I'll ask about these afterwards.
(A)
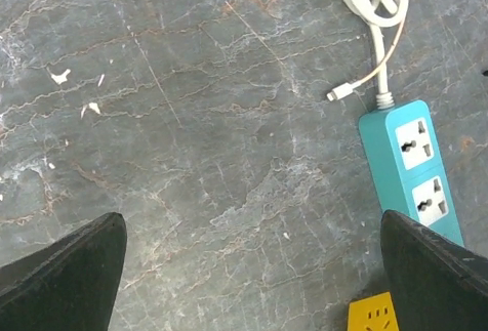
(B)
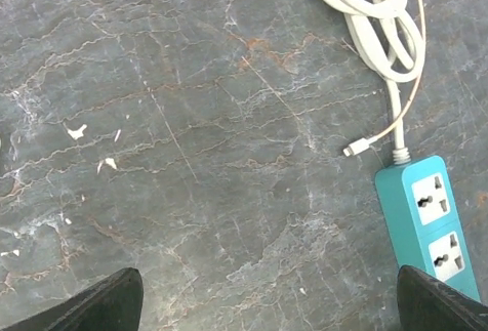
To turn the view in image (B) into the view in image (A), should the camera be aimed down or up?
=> down
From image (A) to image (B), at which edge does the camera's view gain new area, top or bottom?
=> top
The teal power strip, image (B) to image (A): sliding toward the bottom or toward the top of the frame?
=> toward the top
